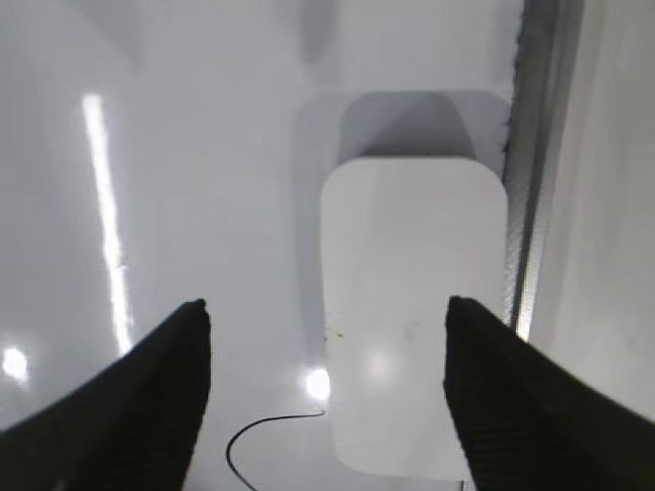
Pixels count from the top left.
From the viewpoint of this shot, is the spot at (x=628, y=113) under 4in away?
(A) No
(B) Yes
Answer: A
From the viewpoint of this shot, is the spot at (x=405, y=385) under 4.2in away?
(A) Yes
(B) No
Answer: B
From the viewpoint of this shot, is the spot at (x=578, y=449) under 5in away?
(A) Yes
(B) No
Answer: A
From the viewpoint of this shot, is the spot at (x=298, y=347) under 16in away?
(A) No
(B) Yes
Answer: B
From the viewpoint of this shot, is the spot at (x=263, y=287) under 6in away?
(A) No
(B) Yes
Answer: A
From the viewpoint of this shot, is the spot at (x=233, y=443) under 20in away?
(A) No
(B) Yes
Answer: B
